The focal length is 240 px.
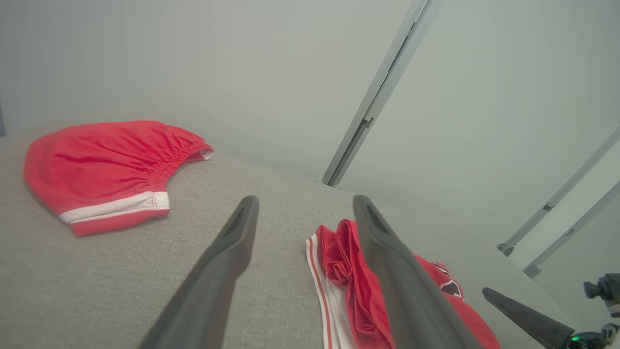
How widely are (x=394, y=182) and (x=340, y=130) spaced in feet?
1.02

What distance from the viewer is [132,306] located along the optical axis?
0.17 metres

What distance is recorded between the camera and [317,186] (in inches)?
19.03

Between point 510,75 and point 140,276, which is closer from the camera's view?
point 140,276

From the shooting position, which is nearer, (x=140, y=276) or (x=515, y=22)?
(x=140, y=276)

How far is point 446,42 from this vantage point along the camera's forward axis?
656 mm

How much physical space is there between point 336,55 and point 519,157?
82.5 cm

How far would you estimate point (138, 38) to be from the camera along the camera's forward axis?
0.55m

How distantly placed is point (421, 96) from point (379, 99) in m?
0.14

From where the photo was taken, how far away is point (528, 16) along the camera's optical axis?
642 mm

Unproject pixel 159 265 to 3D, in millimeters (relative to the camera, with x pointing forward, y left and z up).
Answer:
(209, 136, -70)

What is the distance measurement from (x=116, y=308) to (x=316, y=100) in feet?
2.10

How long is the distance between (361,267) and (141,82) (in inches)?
27.70

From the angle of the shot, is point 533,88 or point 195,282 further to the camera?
point 533,88

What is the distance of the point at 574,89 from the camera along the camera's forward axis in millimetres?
783

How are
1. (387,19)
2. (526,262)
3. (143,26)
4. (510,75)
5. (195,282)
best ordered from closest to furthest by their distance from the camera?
1. (195,282)
2. (143,26)
3. (387,19)
4. (510,75)
5. (526,262)

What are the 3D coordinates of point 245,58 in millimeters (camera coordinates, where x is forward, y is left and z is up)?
(605, 168, 331)

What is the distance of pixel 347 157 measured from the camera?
81.3 centimetres

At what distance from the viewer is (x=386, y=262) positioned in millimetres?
73

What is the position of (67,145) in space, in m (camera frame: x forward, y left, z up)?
(0.241, 0.260, 0.044)

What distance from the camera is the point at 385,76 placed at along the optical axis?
26.97 inches

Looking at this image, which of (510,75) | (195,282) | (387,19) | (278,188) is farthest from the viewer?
(510,75)

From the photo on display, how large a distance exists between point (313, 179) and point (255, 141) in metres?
0.23
